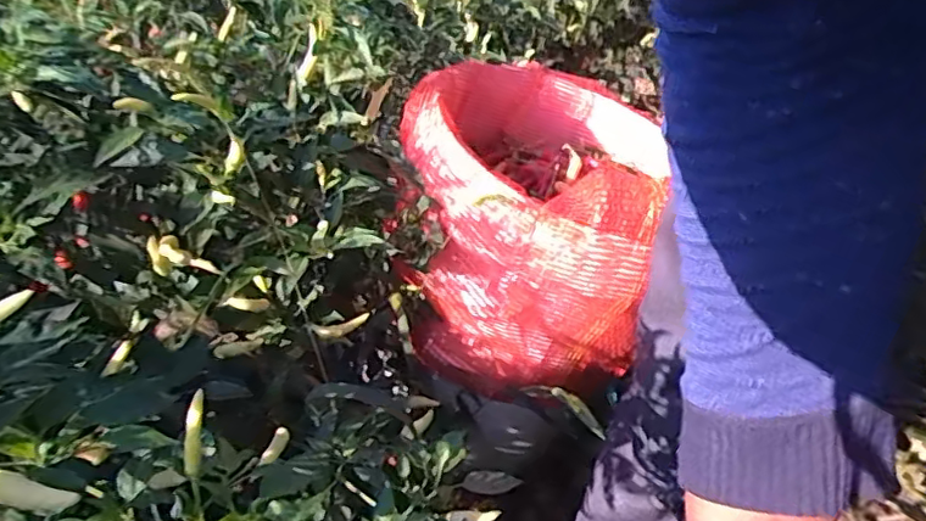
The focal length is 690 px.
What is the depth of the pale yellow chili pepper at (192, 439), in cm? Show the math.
Edge pixels: (195, 392), (192, 478)
Real size ≈ 3.6 cm
Apparent size = √((195 - 192)² + (478 - 392)²) = 86 px
Distance from the camera = focal length × real size / apparent size = 690 × 3.6 / 86 = 28.9 cm
